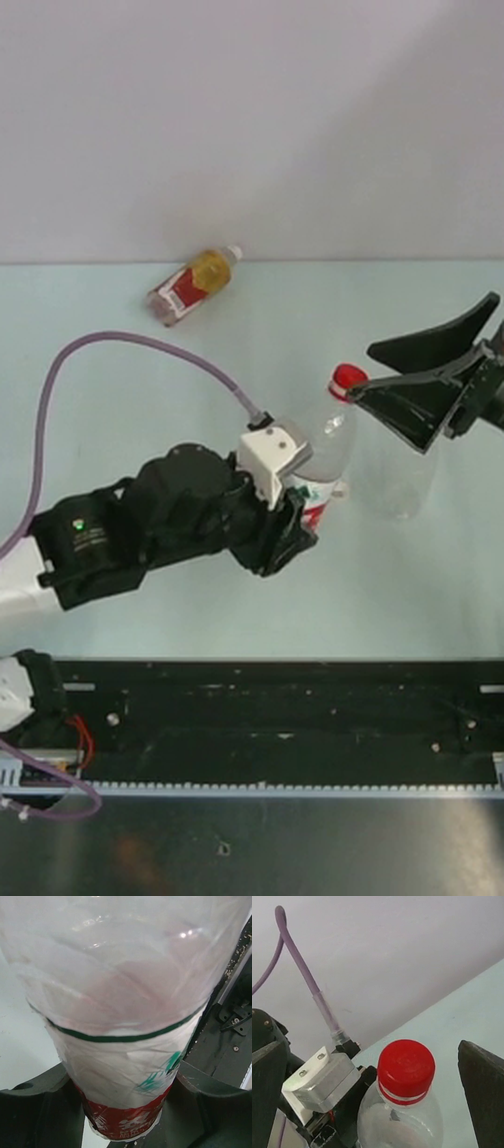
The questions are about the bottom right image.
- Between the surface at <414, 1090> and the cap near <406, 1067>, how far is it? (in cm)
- It's about 1.3cm.
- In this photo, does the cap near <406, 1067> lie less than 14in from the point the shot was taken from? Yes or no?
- Yes
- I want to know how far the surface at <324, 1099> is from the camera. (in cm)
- About 22.0cm.
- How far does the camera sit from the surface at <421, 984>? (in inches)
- Looks like 36.7in.
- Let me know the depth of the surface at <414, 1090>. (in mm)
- Roughly 160mm.
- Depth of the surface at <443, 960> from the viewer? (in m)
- It's roughly 0.918m from the lens.
